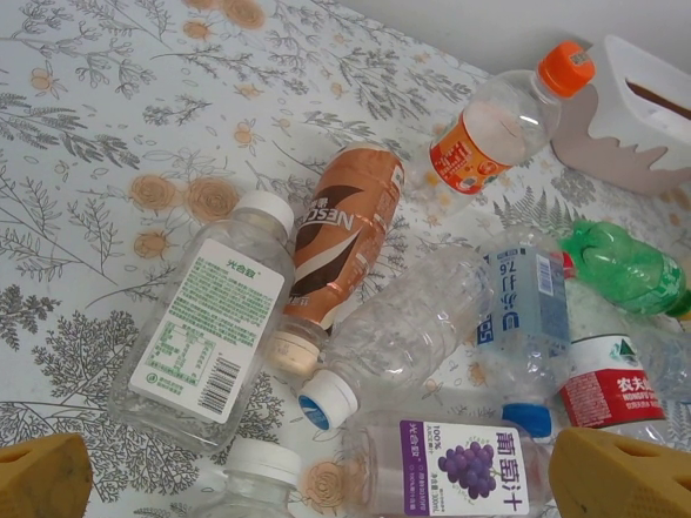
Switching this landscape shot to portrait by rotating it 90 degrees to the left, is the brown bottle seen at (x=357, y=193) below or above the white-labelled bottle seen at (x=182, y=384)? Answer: above
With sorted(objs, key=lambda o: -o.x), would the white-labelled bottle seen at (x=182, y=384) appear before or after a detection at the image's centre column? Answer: after
